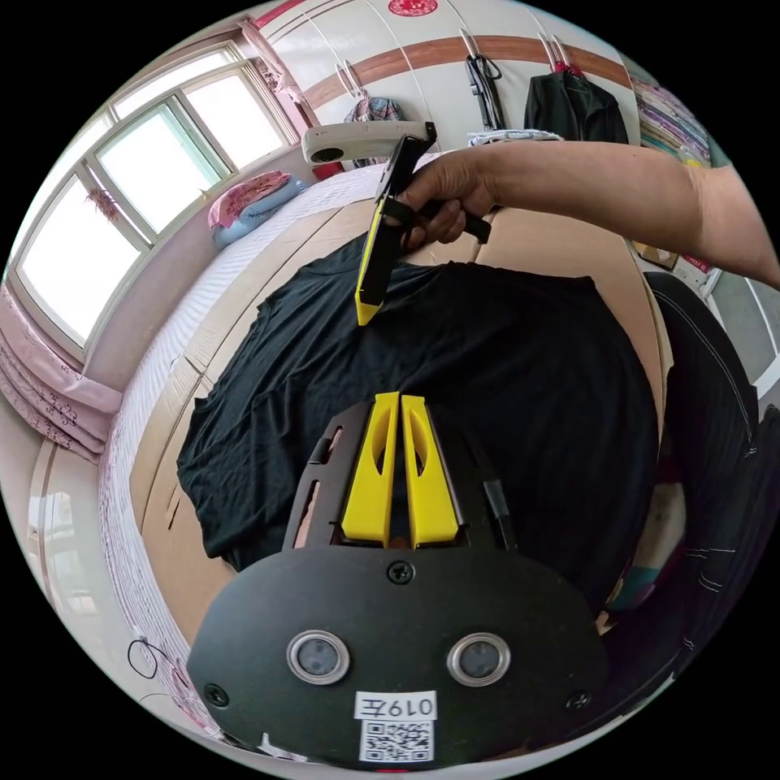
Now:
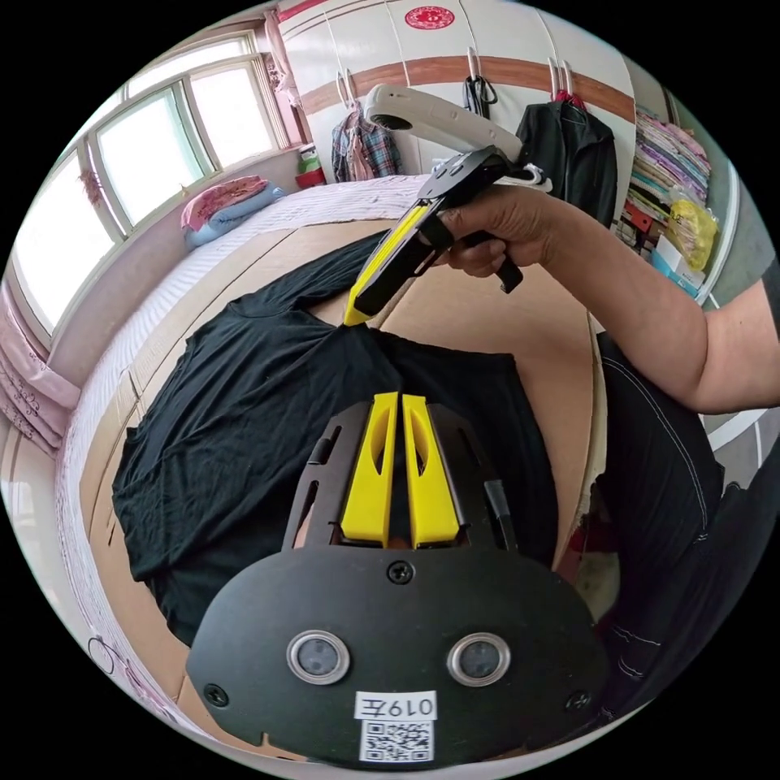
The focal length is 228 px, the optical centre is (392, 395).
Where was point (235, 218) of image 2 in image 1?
[264, 211]
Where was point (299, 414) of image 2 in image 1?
[424, 332]
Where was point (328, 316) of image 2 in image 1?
[419, 262]
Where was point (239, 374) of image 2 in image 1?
[338, 317]
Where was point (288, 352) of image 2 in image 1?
[392, 289]
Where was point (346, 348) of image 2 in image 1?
[455, 277]
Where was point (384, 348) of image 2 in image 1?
[489, 275]
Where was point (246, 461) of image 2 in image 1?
[372, 382]
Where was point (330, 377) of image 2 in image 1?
[446, 300]
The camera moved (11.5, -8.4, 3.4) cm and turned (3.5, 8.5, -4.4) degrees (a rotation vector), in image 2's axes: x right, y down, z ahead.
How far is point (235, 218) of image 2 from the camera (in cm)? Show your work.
Match in image 1: (264, 211)
Lens distortion: too large to triangulate
Estimated depth: about 114.4 cm
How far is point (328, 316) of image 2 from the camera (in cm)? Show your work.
Match in image 1: (419, 262)
Lens distortion: too large to triangulate
Estimated depth: about 35.4 cm
